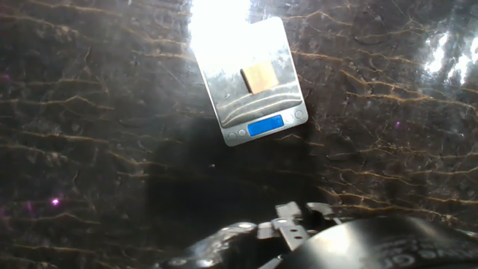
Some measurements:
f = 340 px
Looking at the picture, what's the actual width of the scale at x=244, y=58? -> about 10.4 cm
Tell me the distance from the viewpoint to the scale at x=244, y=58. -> about 39.0 cm
